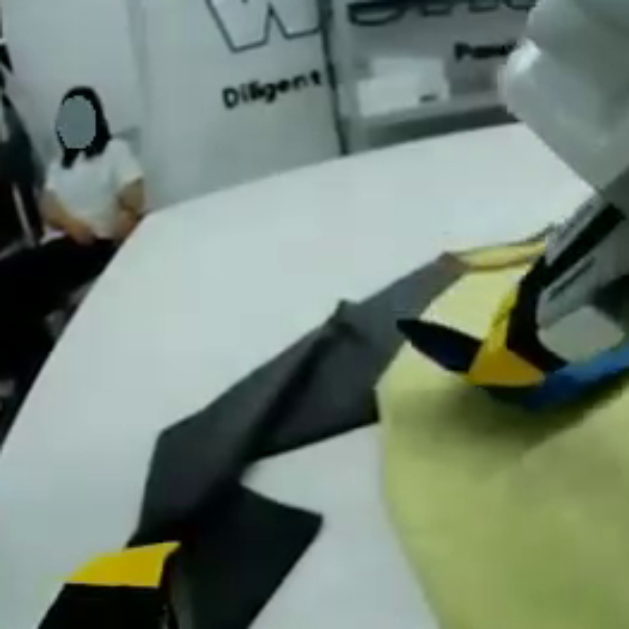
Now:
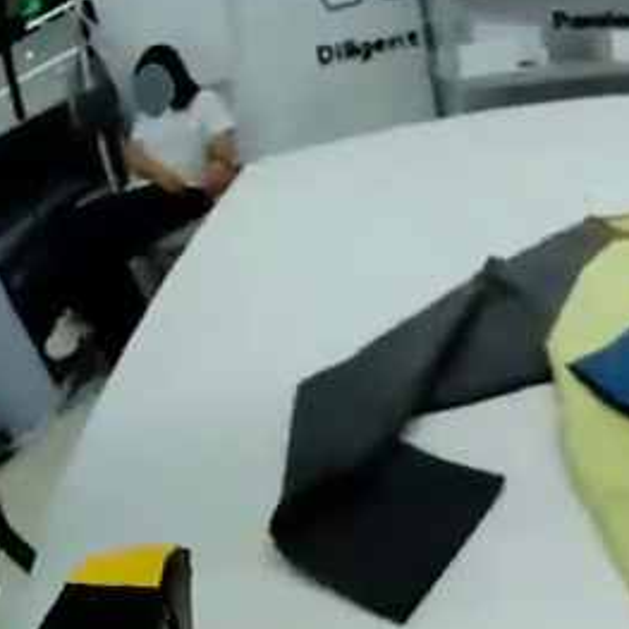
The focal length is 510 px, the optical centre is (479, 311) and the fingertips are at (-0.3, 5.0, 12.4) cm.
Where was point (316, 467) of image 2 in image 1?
[162, 510]
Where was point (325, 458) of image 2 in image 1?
[170, 502]
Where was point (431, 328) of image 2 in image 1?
[276, 375]
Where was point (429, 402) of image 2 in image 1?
[267, 446]
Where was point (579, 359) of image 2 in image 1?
[406, 399]
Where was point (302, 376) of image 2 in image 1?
[166, 425]
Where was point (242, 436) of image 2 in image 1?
[108, 483]
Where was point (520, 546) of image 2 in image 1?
[335, 580]
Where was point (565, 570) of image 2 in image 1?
[373, 602]
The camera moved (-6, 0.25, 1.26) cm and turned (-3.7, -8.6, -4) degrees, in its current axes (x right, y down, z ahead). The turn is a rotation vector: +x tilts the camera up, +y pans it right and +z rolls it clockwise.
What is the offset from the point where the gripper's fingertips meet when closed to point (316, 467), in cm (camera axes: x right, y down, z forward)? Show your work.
Match in image 1: (162, 510)
Lens distortion: too large to triangulate
Depth by eye ≈ 24.1 cm
Right of the camera ≈ -8.2 cm
Down from the camera ≈ 7.9 cm
From the fingertips = (right, down, depth) - fingertips = (-8.2, 7.9, 24.1) - (-0.3, 5.0, 12.4) = (-7.9, 2.9, 11.7) cm
Would closing now pinch that exact spot? no
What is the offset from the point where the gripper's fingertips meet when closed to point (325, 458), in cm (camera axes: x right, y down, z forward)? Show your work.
Match in image 1: (170, 502)
Lens distortion: too large to triangulate
Depth by eye ≈ 24.6 cm
Right of the camera ≈ -7.9 cm
Down from the camera ≈ 7.6 cm
From the fingertips = (right, down, depth) - fingertips = (-7.9, 7.6, 24.6) - (-0.3, 5.0, 12.4) = (-7.6, 2.6, 12.2) cm
Would closing now pinch that exact spot? no
